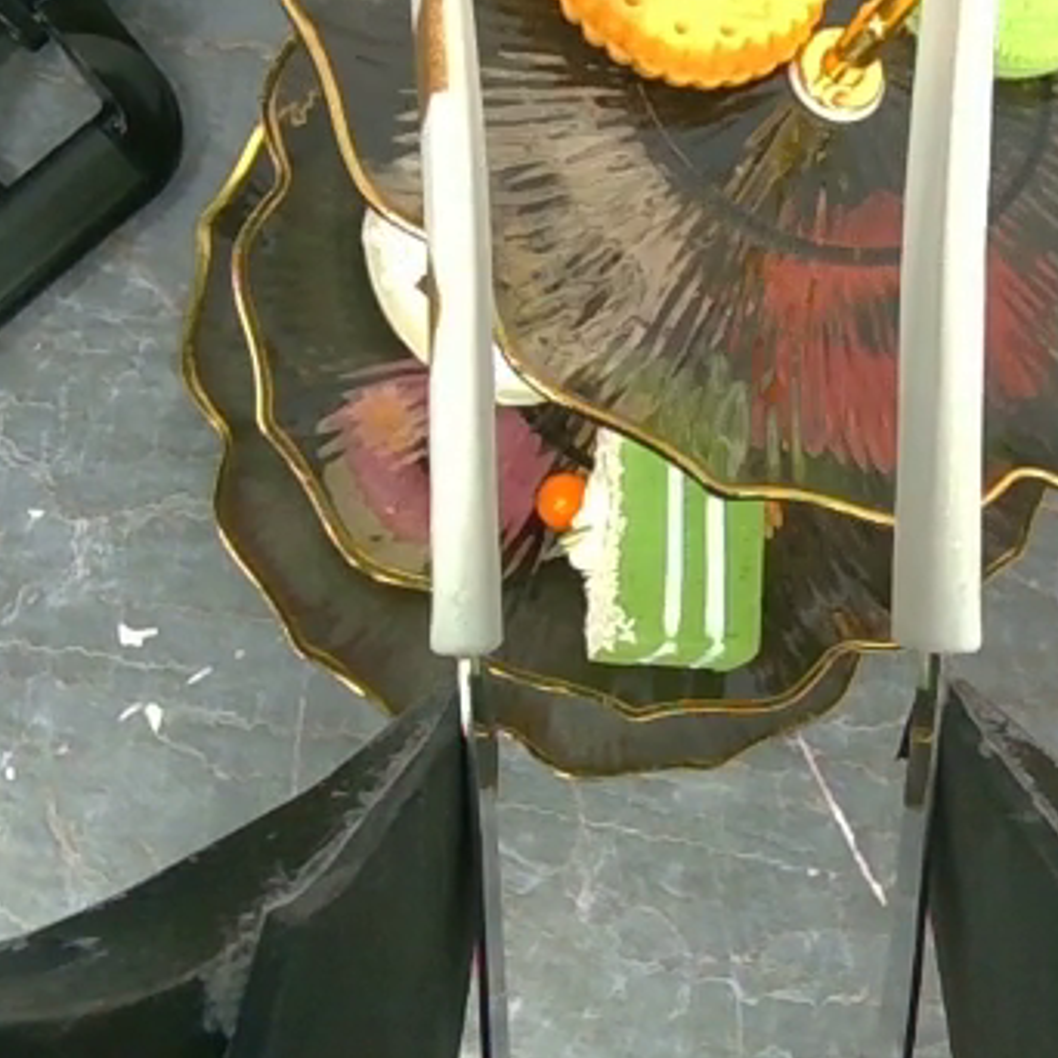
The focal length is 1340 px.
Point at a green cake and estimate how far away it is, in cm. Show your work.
Position in the image: (657, 542)
Edges: (567, 545), (761, 556)
Apparent span = sqrt((761 - 567)^2 + (556 - 545)^2) = 194 px
Physical span ≈ 4.3 cm
Depth = focal length * physical span / apparent span = 1340 * 4.3 / 194 = 29.7 cm
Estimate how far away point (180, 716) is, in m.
0.404
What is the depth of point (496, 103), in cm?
19.6
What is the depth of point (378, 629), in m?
0.393
